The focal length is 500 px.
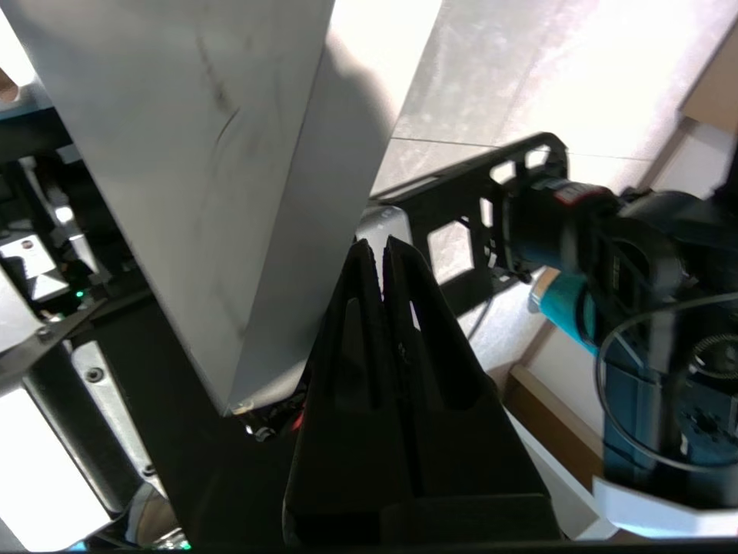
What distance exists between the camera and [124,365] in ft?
1.07

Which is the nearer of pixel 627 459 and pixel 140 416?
pixel 140 416

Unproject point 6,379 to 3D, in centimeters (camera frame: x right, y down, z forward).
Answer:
(-23.1, 6.5, 30.3)

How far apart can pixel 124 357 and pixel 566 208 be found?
15.09 inches

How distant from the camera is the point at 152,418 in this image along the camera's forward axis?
0.32 m

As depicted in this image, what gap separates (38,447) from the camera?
31.9cm

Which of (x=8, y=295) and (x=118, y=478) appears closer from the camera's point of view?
(x=118, y=478)

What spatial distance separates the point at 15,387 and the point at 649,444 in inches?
19.56

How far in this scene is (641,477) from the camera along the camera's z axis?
0.48m

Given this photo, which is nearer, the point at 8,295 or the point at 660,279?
the point at 660,279

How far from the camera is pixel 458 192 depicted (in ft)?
1.63

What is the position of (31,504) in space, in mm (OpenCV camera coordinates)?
(-233, 157, 328)

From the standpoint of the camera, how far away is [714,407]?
415mm

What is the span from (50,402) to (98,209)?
1.234ft

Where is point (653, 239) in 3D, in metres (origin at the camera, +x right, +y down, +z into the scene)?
(0.217, -0.028, 0.396)

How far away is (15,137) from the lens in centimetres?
49.5

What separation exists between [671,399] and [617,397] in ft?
0.14

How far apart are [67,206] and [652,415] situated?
67.3cm

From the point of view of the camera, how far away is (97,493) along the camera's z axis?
1.158ft

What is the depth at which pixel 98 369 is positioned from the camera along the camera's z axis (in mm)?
330

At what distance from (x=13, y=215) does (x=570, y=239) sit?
24.02 inches
